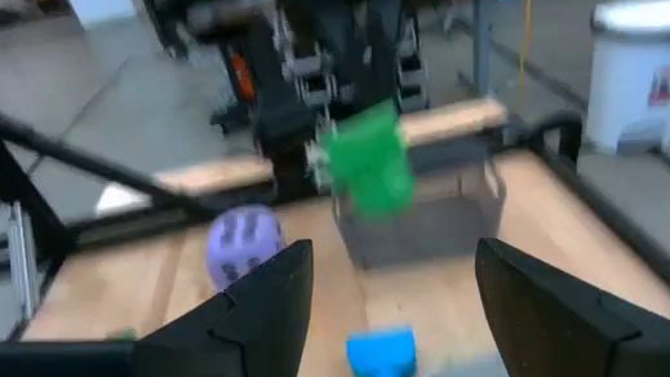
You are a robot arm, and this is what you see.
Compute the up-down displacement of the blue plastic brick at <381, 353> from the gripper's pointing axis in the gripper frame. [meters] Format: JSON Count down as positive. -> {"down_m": 0.22}
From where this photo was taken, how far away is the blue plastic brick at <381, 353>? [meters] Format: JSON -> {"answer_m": 0.38}
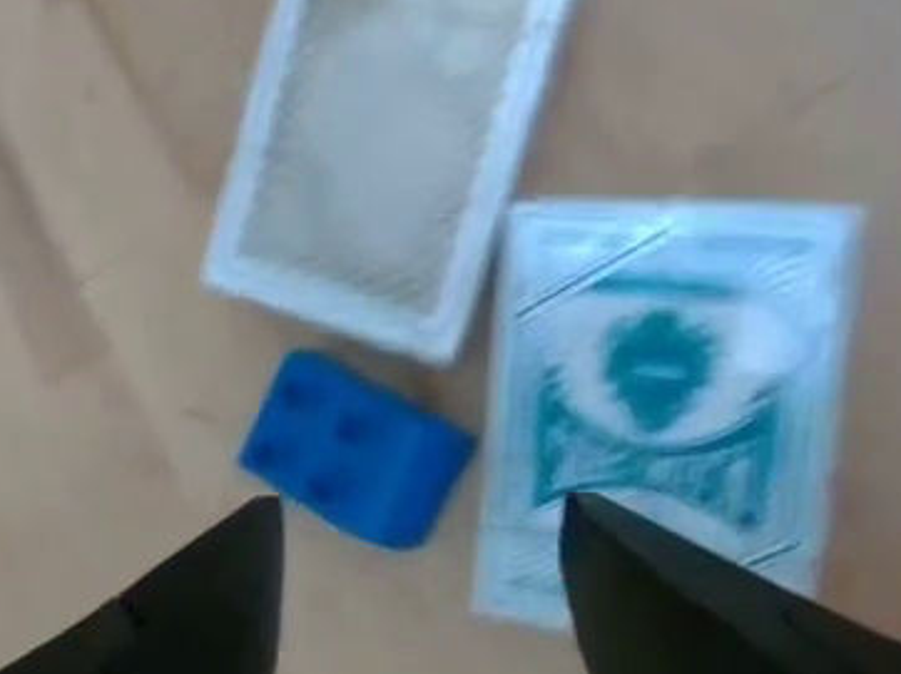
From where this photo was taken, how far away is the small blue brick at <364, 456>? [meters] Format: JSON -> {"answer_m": 0.18}
